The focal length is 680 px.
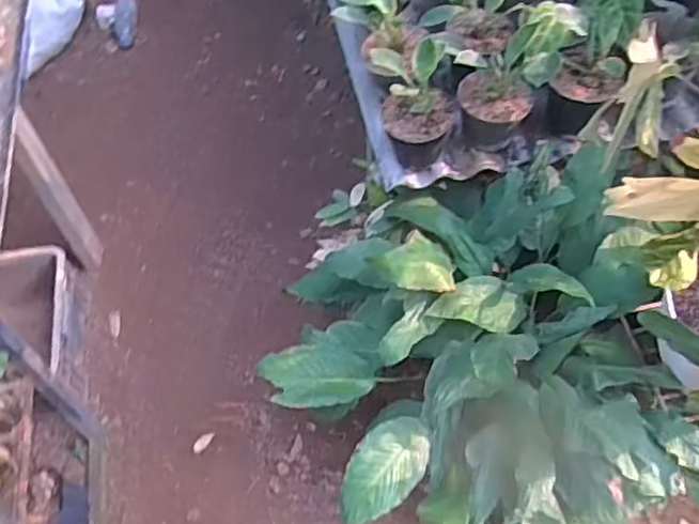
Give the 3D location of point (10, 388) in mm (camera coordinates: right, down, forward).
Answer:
(-544, 203, 1087)

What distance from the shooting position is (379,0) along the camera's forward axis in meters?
1.045

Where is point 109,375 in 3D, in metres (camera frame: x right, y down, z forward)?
(-0.539, 0.256, 1.525)

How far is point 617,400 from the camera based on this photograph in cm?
101.9

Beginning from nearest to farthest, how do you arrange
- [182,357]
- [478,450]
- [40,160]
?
[478,450], [40,160], [182,357]

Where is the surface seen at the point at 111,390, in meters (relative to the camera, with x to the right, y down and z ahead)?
(-0.529, 0.286, 1.510)

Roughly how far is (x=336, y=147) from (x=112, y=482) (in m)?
0.963

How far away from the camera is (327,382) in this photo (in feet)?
3.528

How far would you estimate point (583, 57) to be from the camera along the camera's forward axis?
1.033 meters

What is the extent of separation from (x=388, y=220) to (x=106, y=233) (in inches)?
32.77

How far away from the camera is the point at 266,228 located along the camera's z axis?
1707mm

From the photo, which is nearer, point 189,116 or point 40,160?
point 40,160

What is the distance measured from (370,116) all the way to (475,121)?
18.6 centimetres

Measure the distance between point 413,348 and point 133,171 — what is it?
1098 millimetres

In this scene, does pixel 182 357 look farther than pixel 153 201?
No

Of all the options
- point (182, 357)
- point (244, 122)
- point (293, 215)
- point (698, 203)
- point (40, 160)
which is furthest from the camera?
point (244, 122)

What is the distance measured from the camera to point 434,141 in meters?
1.050

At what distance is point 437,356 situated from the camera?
1.028 m

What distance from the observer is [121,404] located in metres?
1.497

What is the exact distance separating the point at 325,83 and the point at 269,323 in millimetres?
718

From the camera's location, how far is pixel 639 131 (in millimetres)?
750

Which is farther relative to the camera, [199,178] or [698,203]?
[199,178]

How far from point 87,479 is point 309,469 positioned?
1.512 ft
